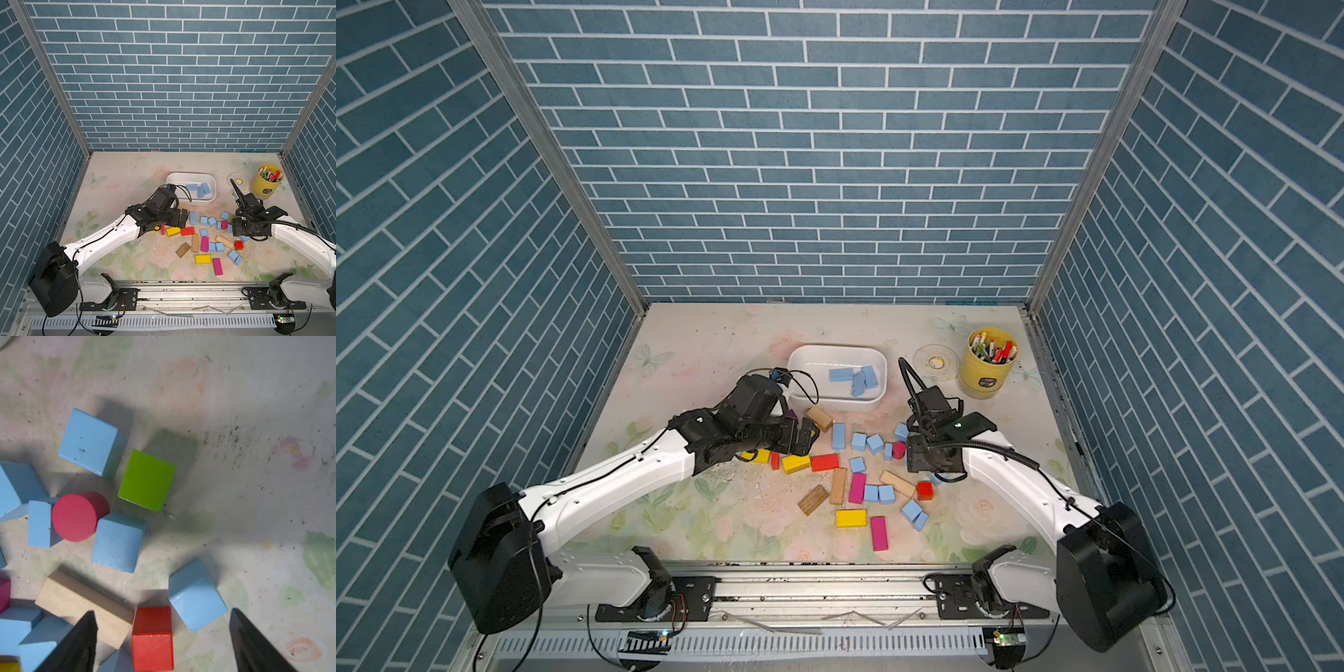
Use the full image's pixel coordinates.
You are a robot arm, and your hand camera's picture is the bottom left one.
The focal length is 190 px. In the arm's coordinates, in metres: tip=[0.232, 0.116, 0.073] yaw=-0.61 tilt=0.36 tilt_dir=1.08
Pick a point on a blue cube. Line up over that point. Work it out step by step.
Blue cube: pixel (195, 595)
Where the gripper would land: (163, 565)
Error right in the picture ≈ 0.023 m
Error up in the picture ≈ -0.007 m
Picture right, in the arm's axes = (cos(yaw), sin(yaw)) = (cos(-0.61), sin(-0.61)) = (0.820, -0.573)
Picture up, in the arm's axes = (-sin(yaw), cos(yaw)) = (0.573, 0.820)
Move = error right × picture right + error up × picture up = 0.023 × (0.820, -0.573) + (-0.007) × (0.573, 0.820) = (0.015, -0.019) m
New position = tip + move = (0.232, 0.116) + (0.015, -0.019) = (0.247, 0.097) m
Length of the move = √(0.015² + (-0.019)²) = 0.024 m
Lined up already (within 0.02 m)? 0.024 ≥ 0.02, so no
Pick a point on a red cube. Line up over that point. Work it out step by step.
Red cube: pixel (152, 635)
Where the gripper would land: (163, 565)
Error right in the picture ≈ -0.007 m
Error up in the picture ≈ -0.037 m
Picture right, in the arm's axes = (cos(yaw), sin(yaw)) = (cos(-0.61), sin(-0.61)) = (0.820, -0.573)
Picture up, in the arm's axes = (-sin(yaw), cos(yaw)) = (0.573, 0.820)
Move = error right × picture right + error up × picture up = -0.007 × (0.820, -0.573) + (-0.037) × (0.573, 0.820) = (-0.027, -0.026) m
New position = tip + move = (0.232, 0.116) + (-0.027, -0.026) = (0.205, 0.090) m
Length of the move = √((-0.027)² + (-0.026)²) = 0.037 m
Lined up already (within 0.02 m)? 0.037 ≥ 0.02, so no
